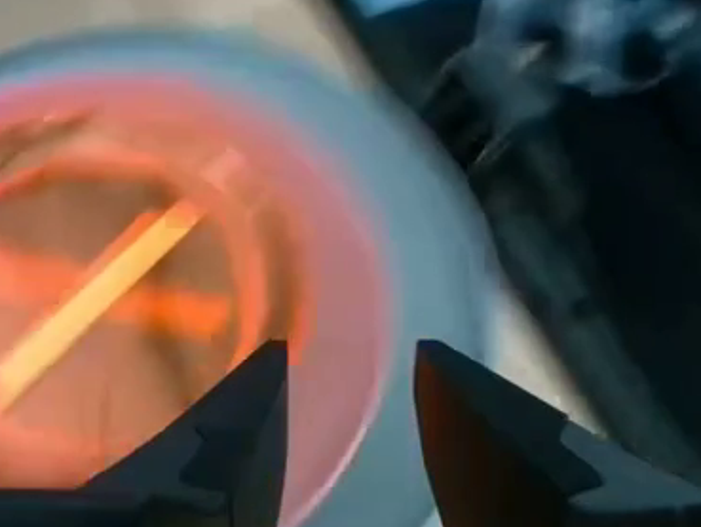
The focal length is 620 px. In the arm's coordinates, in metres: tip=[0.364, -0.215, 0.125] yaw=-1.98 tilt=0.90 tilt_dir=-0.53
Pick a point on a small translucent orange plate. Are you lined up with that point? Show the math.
Small translucent orange plate: pixel (59, 290)
Where the gripper would land if it went straight down: (268, 498)
Offset right in the picture ≈ -0.080 m
Offset up in the picture ≈ 0.063 m
Picture right, in the arm's axes = (cos(yaw), sin(yaw)) = (cos(-1.98), sin(-1.98)) = (-0.398, -0.917)
Picture up, in the arm's axes = (-sin(yaw), cos(yaw)) = (0.917, -0.398)
Move = offset right × picture right + offset up × picture up = -0.080 × (-0.398, -0.917) + 0.063 × (0.917, -0.398) = (0.090, 0.048) m
New position = tip + move = (0.364, -0.215) + (0.090, 0.048) = (0.454, -0.167) m
Distance to move = √(0.090² + 0.048²) = 0.102 m
Lined up (within 0.02 m)? 0.102 ≥ 0.02, so no
